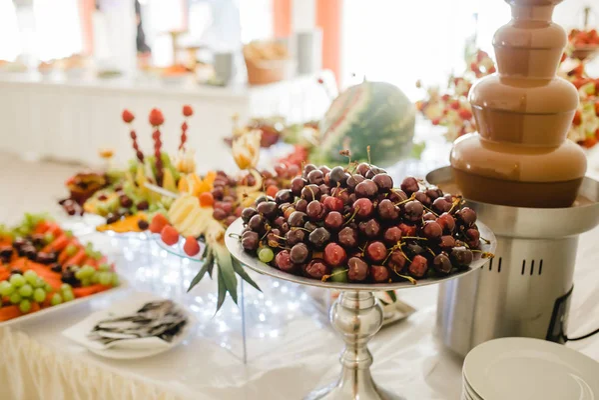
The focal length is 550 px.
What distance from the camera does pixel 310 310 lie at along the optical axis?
0.94 m

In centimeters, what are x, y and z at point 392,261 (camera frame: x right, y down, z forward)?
(9, 6, 53)

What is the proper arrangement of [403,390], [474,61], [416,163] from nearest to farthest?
[403,390]
[474,61]
[416,163]

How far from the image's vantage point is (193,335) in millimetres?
863

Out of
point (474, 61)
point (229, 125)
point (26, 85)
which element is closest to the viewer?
point (474, 61)

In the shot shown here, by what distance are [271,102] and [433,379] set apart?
2.31m

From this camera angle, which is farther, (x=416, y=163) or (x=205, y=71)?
(x=205, y=71)

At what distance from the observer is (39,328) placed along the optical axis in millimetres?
891

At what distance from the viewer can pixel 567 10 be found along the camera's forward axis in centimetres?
359

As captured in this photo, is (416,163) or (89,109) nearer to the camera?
(416,163)

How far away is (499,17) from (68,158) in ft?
10.3

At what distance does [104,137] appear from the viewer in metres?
3.29

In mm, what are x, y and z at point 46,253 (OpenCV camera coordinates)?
(-475, 100, 1030)

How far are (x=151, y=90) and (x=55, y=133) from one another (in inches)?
33.5

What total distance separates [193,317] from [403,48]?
4.14 m

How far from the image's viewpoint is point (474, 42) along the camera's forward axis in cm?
246

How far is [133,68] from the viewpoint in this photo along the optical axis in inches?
157

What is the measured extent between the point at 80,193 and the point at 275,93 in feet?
6.13

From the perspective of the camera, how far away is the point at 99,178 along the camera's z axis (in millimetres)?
1187

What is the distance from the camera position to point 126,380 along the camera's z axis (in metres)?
0.77

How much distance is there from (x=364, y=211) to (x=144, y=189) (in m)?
0.64

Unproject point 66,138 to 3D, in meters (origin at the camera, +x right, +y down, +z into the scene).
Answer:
(-1.44, -0.38, 3.38)

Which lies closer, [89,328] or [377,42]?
[89,328]
